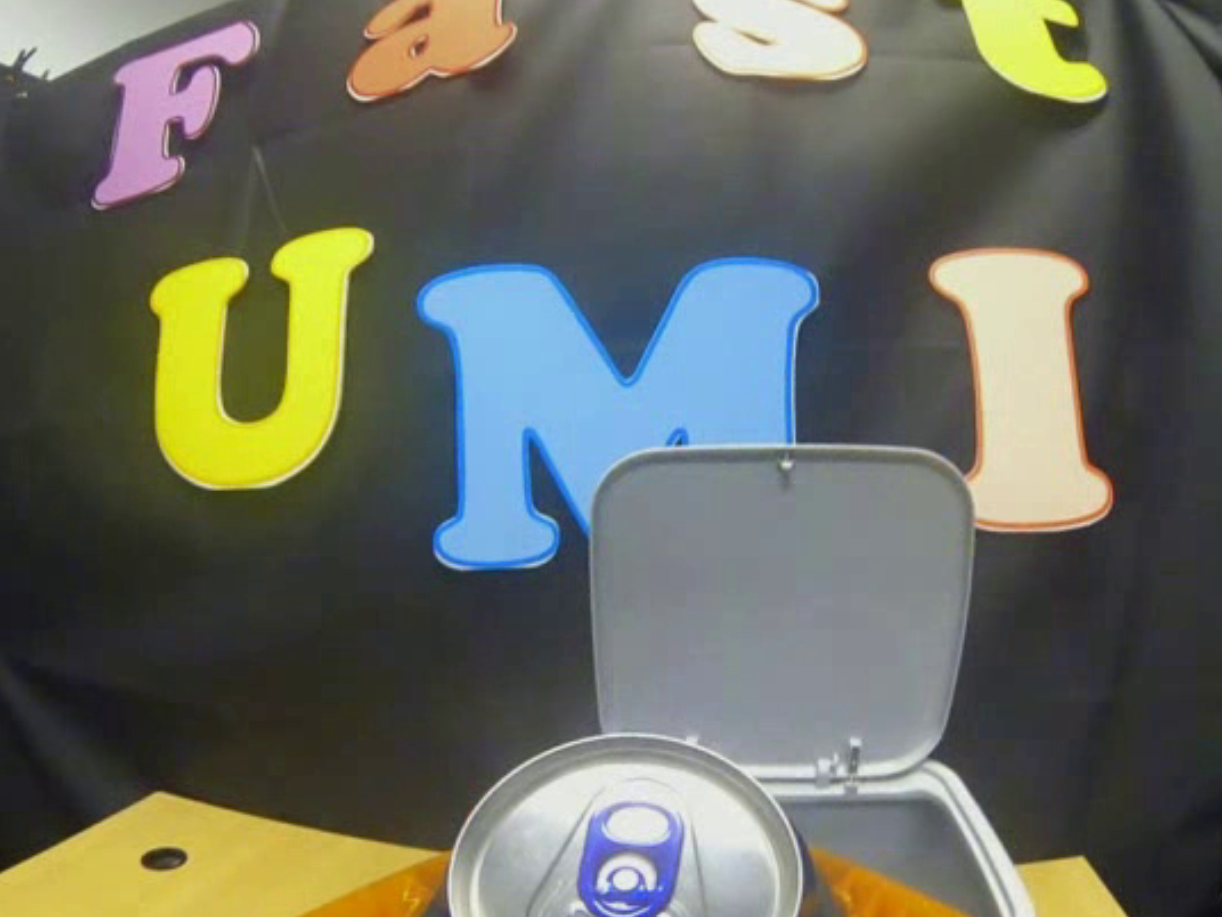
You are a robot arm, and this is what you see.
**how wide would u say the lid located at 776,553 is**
About 7.8 in.

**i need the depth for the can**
The camera is 4.5 in from the can.

